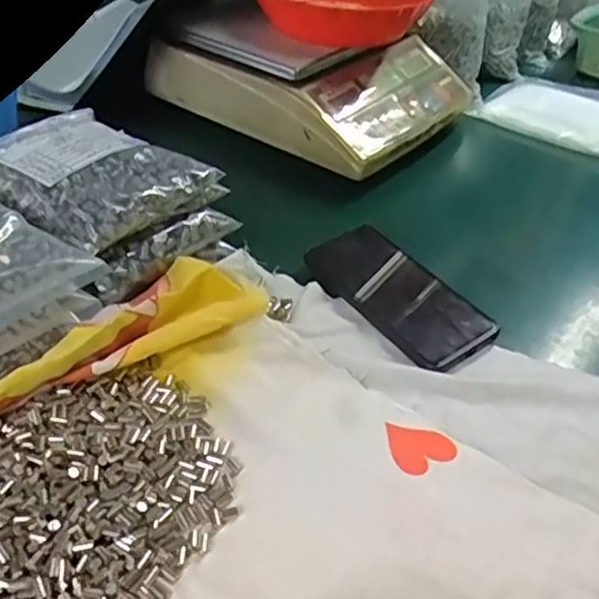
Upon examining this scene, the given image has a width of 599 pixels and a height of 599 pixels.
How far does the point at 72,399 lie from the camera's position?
41.6 centimetres

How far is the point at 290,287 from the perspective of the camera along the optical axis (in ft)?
1.765

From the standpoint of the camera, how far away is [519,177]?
73.7 centimetres

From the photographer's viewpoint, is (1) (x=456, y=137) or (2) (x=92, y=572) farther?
(1) (x=456, y=137)

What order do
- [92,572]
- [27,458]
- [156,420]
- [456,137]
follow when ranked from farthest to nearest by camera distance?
[456,137], [156,420], [27,458], [92,572]

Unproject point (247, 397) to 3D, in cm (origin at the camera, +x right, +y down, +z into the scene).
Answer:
(-3.6, 6.8, 43.5)

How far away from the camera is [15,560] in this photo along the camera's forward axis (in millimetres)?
335

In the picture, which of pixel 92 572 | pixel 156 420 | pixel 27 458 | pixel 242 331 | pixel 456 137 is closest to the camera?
pixel 92 572

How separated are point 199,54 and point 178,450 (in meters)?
0.474

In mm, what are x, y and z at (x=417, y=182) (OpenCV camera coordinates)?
(123, -122, 658)

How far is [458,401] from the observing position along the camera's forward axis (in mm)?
444

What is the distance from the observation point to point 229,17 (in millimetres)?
753

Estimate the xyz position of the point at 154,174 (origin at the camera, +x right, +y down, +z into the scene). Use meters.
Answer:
(-0.112, -0.096, 0.484)

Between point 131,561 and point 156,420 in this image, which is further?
point 156,420

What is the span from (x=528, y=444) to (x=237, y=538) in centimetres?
19.9

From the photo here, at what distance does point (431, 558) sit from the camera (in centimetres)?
35.8

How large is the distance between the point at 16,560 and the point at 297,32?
56.3cm

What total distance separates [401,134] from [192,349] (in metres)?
0.358

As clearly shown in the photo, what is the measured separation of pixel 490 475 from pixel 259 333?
0.187 m

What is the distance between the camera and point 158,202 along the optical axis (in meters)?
0.469

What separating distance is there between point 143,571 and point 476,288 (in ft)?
1.200

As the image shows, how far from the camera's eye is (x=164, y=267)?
0.489 metres

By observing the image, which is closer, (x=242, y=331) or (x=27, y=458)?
(x=27, y=458)
